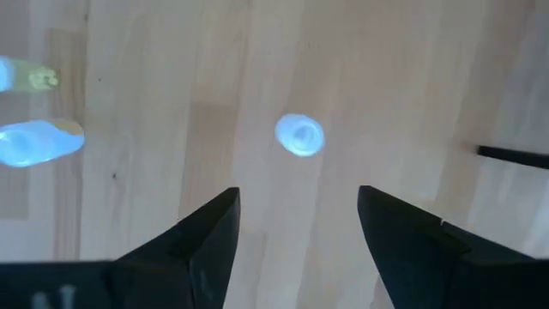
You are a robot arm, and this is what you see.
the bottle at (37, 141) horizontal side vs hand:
left
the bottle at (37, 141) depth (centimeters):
20
